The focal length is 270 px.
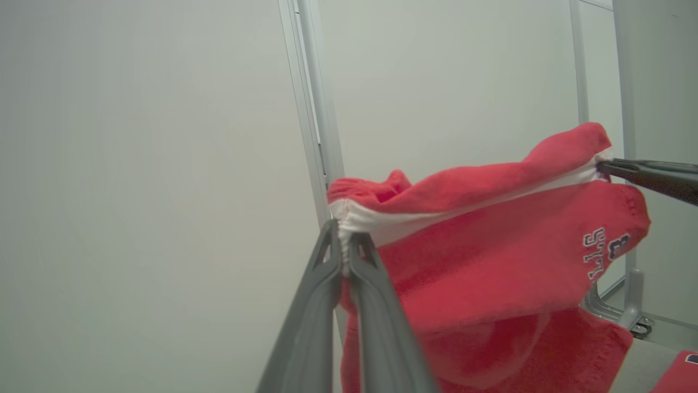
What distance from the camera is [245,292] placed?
0.466 meters

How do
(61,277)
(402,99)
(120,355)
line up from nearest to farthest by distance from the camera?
(61,277) < (120,355) < (402,99)

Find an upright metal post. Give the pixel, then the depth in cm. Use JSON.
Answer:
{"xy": [311, 109], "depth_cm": 48.4}

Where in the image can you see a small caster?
[641, 327]

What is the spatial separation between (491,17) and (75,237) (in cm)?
91.8

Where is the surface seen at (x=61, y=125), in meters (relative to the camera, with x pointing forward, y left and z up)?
(0.337, 0.384, 0.112)

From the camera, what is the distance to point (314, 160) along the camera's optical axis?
1.661 feet

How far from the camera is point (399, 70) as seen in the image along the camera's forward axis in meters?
0.538

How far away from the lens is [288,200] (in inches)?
19.63

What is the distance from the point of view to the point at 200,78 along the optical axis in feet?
1.359

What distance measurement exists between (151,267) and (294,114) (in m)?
0.339

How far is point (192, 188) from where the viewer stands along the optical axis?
1.384 ft

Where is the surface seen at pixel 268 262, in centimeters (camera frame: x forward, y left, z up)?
(48.5, 14.6, -9.6)

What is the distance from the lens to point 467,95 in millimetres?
622

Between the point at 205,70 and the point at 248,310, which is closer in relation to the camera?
the point at 205,70

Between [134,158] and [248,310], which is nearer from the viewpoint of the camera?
[134,158]

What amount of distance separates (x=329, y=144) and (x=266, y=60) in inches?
6.94

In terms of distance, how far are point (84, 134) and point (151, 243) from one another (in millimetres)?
174

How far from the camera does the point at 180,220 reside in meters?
0.415
